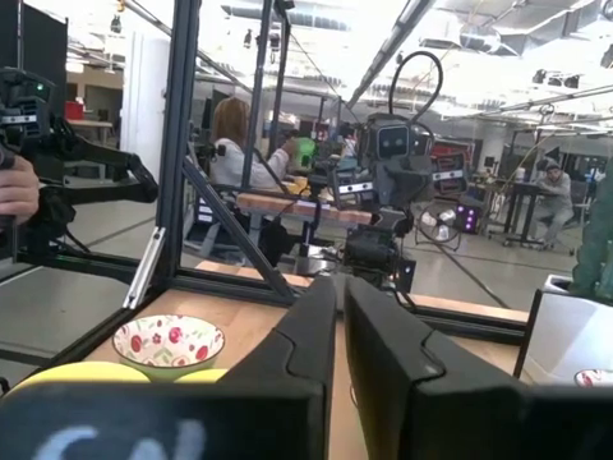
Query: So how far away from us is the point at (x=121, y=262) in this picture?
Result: 0.768 m.
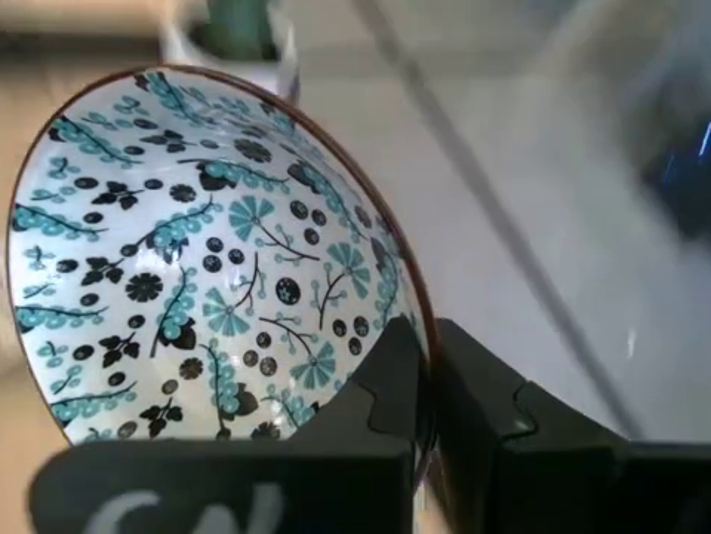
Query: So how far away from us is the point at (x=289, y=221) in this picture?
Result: 0.143 m.
